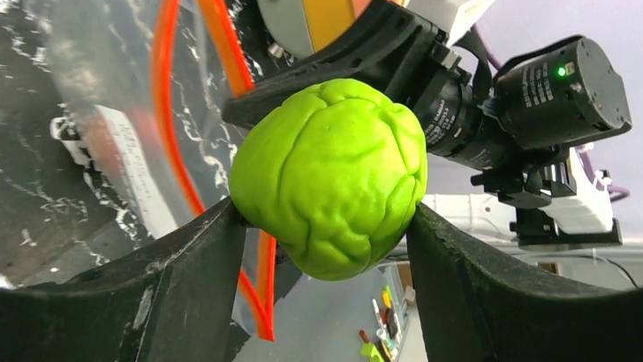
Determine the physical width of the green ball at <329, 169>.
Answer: 57 millimetres
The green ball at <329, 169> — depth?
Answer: 110 millimetres
